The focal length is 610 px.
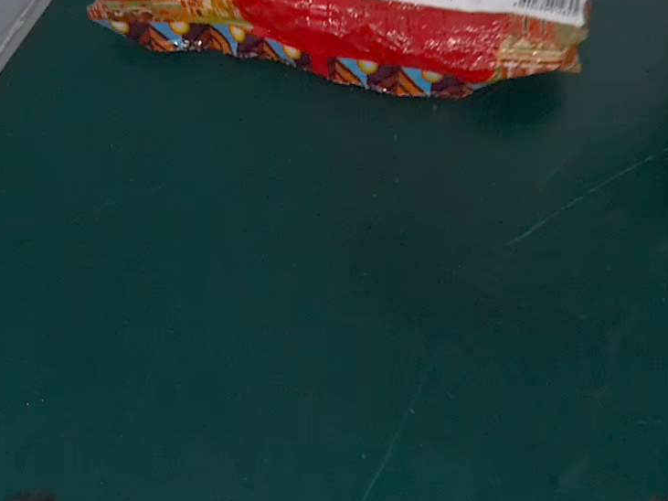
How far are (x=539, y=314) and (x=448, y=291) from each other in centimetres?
3.4

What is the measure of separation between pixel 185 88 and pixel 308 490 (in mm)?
165

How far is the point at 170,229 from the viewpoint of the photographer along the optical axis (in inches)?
10.07

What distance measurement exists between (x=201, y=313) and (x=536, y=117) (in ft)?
0.51

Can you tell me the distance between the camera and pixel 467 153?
24.8cm

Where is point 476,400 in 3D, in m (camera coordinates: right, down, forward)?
(0.051, 0.049, 0.222)

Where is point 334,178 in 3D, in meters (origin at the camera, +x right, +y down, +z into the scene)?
(0.000, -0.029, 0.252)

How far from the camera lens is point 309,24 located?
24.5 centimetres

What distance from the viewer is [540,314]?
0.23 metres

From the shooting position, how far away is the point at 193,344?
9.50 inches

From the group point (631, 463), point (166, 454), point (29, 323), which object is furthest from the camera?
point (29, 323)

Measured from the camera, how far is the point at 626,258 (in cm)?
22.9

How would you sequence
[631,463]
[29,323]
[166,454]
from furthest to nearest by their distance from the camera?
[29,323] → [166,454] → [631,463]

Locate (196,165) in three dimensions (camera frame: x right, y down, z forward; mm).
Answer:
(-58, -35, 262)

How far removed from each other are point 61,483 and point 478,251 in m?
0.17

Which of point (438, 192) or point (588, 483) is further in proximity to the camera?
point (438, 192)

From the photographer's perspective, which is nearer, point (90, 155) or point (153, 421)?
point (153, 421)

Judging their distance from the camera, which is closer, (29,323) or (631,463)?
(631,463)

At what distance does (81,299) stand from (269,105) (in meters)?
0.11

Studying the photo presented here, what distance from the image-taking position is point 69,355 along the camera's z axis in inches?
9.71

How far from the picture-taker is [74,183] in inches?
10.54

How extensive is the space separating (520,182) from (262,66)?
0.12 metres

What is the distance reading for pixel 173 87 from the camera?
10.83 inches
